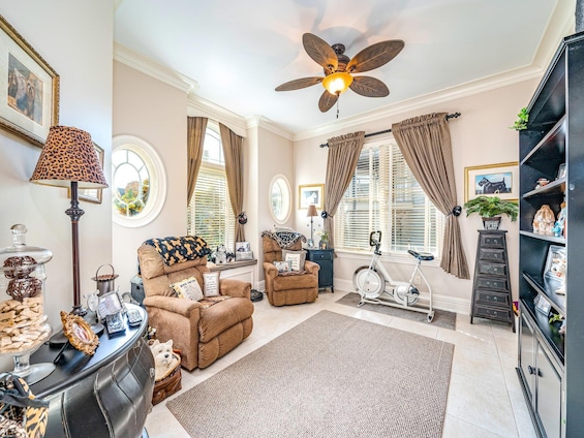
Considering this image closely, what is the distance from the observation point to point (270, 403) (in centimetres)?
181

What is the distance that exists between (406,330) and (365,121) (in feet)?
10.9

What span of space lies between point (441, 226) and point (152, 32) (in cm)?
422

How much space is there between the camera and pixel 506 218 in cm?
305

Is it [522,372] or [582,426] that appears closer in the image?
[582,426]

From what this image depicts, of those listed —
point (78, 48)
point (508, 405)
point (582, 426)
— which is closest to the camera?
point (582, 426)

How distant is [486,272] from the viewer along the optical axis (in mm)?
2923

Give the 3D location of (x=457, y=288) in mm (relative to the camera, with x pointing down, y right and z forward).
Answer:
(1001, 2383, 3421)

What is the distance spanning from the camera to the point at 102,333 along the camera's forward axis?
3.81 feet

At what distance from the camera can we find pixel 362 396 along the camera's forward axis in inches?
73.2

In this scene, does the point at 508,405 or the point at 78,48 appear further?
the point at 508,405

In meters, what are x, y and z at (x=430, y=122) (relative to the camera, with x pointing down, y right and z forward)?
(-1.42, 2.04, 3.50)

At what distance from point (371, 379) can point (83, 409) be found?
1.96 metres

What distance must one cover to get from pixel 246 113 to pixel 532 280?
4.16m

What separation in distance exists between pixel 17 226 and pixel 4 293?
23 centimetres

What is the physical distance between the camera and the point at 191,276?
9.34 feet

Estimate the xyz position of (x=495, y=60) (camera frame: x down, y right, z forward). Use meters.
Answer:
(-1.83, 2.36, 2.73)

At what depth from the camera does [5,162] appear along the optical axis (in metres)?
0.98

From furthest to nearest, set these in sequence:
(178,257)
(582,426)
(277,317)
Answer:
1. (277,317)
2. (178,257)
3. (582,426)

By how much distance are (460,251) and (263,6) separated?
3.65 metres

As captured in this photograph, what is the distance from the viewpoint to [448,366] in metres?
2.19

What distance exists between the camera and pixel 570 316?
98cm
